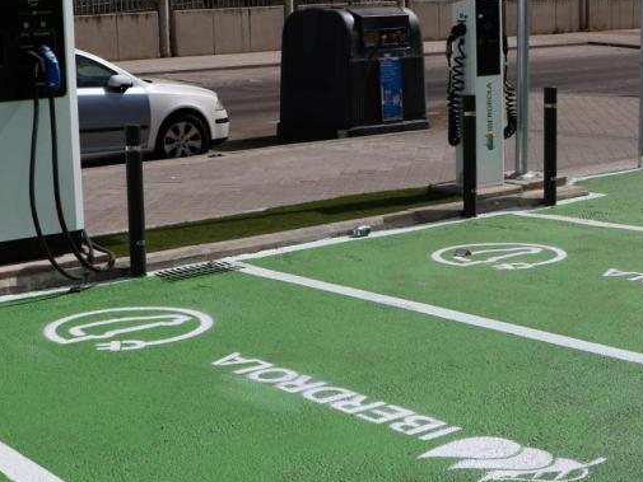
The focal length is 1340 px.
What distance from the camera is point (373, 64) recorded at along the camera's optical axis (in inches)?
647

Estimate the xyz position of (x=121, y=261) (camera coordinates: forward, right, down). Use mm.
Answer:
(8960, -1333, 136)

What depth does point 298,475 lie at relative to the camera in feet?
17.2

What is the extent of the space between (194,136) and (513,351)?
9233mm

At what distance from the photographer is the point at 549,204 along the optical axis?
11.2 m

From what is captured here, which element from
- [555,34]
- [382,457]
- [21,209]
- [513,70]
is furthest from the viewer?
[555,34]

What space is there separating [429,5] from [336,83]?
25727 millimetres

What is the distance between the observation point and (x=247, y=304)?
798 centimetres

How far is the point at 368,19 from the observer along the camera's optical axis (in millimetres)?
16169

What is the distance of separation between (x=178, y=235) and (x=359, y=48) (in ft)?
22.0

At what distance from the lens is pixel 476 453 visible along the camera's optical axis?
5440 mm

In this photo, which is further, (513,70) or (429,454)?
(513,70)

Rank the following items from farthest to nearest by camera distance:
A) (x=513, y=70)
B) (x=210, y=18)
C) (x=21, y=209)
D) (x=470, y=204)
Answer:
1. (x=210, y=18)
2. (x=513, y=70)
3. (x=470, y=204)
4. (x=21, y=209)

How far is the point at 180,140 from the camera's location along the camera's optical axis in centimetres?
1547

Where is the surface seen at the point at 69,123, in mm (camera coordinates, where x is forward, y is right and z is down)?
(8654, -1630, -757)

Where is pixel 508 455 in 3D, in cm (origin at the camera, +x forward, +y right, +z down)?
(541, 75, 86)

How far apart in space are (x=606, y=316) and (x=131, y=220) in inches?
122

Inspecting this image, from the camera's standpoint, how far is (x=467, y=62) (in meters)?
11.3

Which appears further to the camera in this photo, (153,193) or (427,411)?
(153,193)

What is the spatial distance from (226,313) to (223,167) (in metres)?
6.49

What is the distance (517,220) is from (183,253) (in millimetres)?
2866

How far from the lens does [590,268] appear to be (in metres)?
8.82
